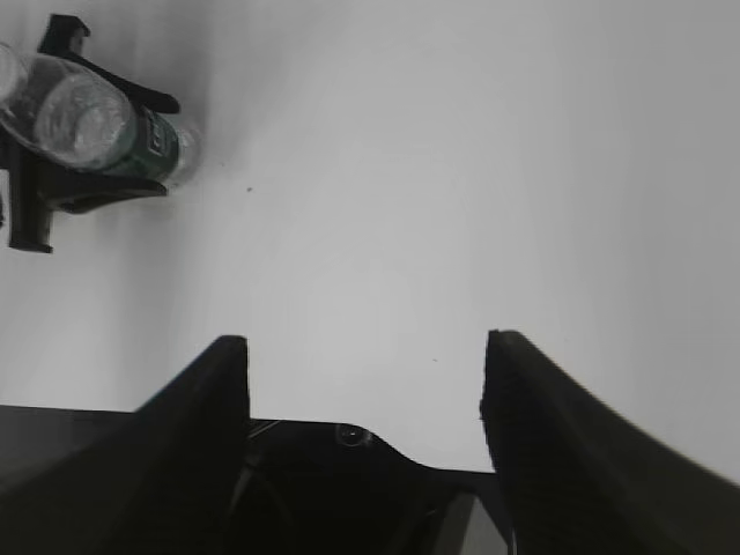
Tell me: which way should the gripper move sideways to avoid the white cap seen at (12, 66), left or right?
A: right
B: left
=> A: right
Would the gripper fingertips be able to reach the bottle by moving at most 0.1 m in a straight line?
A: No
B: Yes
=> A: No
